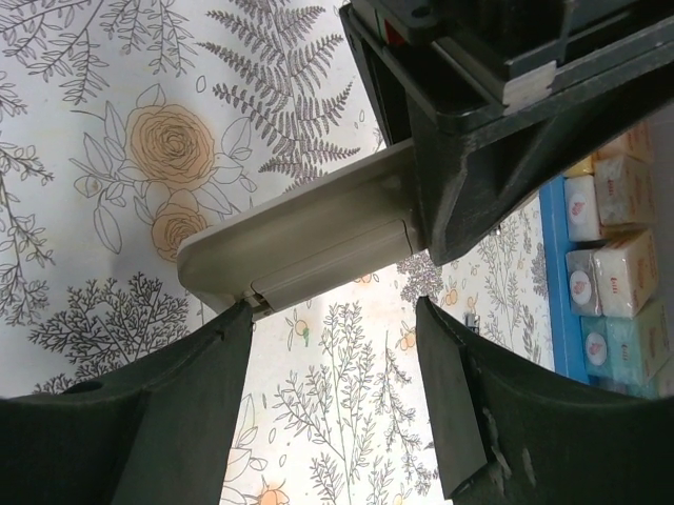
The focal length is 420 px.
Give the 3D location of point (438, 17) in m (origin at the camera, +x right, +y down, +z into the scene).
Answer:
(0.018, -0.042, 0.071)

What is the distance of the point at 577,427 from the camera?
0.049 meters

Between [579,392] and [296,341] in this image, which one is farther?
[296,341]

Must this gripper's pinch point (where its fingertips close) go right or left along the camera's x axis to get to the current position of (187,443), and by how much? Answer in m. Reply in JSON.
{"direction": "left", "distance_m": 0.030}

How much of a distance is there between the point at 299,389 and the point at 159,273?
0.097 m

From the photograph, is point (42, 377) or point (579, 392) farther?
point (42, 377)

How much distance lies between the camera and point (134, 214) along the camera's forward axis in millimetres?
177

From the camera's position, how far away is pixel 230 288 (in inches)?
5.53

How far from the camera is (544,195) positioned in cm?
43.4

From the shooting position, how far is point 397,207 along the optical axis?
0.432ft

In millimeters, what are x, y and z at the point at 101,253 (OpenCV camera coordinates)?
(-96, -2, 167)

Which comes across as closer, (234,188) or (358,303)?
(234,188)

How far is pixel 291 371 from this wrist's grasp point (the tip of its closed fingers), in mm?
88

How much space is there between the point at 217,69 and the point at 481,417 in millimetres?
198

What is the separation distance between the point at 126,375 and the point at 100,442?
2.9cm

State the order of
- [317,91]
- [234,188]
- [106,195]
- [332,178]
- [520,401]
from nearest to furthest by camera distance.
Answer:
[520,401] → [332,178] → [106,195] → [234,188] → [317,91]

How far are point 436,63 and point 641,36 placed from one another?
3.5 cm

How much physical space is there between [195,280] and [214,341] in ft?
0.132

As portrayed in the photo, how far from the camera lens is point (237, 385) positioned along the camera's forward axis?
0.126m

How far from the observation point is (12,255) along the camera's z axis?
14.9 centimetres

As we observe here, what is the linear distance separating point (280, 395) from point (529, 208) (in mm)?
324

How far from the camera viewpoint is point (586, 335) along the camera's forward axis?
1.459 feet

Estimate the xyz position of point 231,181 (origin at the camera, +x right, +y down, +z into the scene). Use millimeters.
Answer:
(-53, -38, 207)

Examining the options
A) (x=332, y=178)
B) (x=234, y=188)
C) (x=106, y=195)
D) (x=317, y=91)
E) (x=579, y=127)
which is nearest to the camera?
(x=579, y=127)

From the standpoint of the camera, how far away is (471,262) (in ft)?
1.122

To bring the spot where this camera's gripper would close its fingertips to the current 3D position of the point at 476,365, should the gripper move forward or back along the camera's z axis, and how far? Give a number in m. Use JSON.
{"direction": "back", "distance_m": 0.061}

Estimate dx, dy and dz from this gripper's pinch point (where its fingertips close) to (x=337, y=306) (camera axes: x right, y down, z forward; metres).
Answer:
(0.001, 0.010, 0.097)
